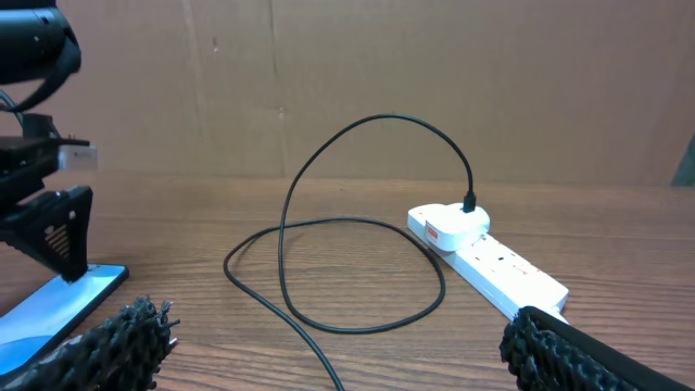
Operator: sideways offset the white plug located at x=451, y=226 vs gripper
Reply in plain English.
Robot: Around 115mm right.
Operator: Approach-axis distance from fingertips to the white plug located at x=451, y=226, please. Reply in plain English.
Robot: The white plug located at x=451, y=226 is 265mm ahead.
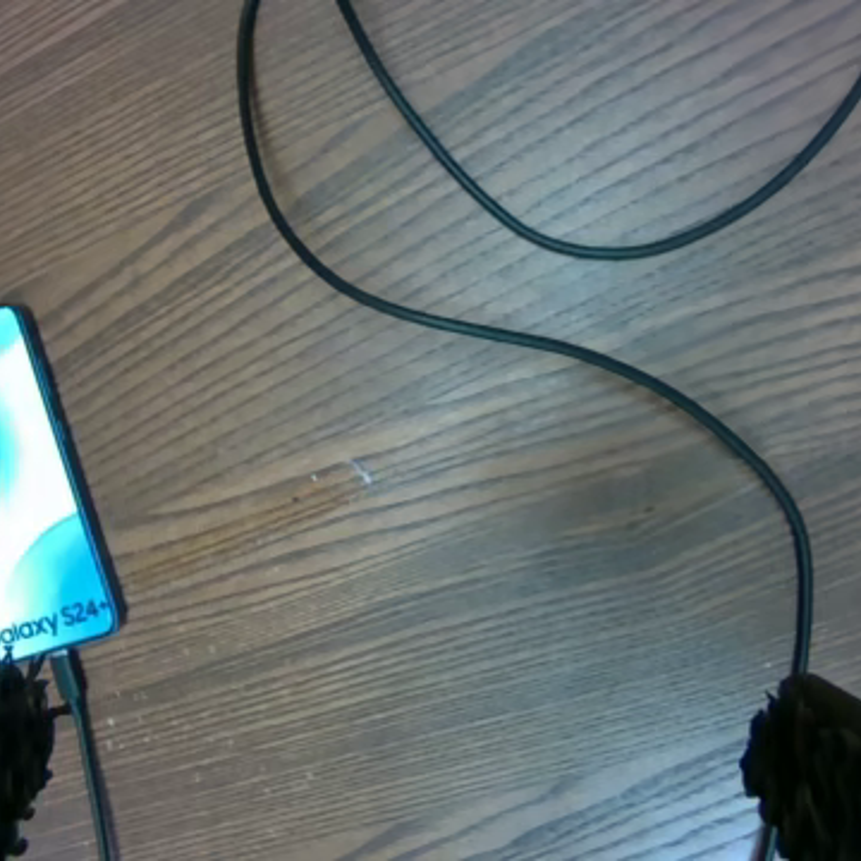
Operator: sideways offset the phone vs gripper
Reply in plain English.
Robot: Around 190mm left.
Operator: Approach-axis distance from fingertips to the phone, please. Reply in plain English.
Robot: The phone is 238mm ahead.
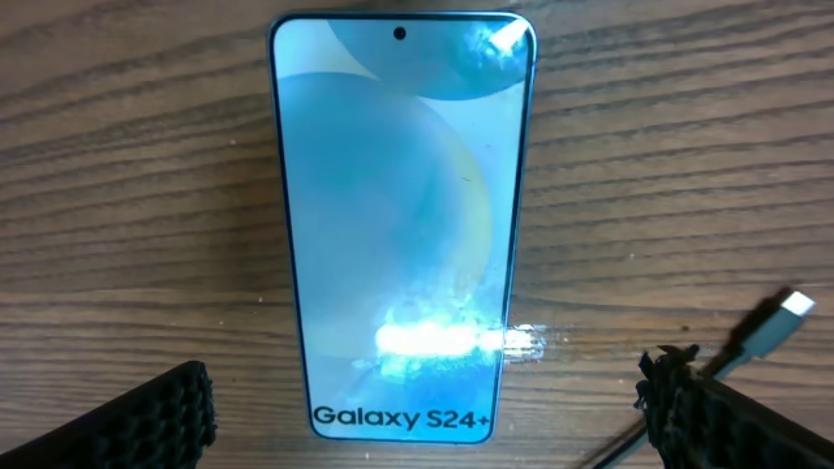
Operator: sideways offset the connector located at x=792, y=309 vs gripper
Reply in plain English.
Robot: Around 135mm right.
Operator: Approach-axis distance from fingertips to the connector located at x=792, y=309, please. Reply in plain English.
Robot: The connector located at x=792, y=309 is 53mm ahead.
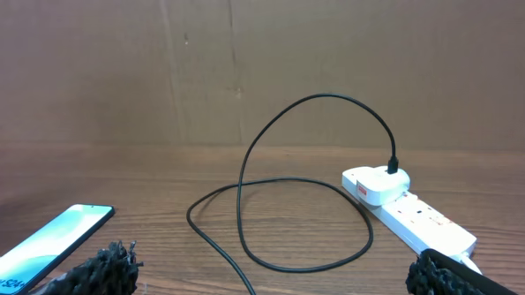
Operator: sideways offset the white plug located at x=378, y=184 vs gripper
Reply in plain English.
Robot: Around 129mm right.
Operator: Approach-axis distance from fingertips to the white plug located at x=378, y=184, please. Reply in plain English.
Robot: The white plug located at x=378, y=184 is 262mm ahead.
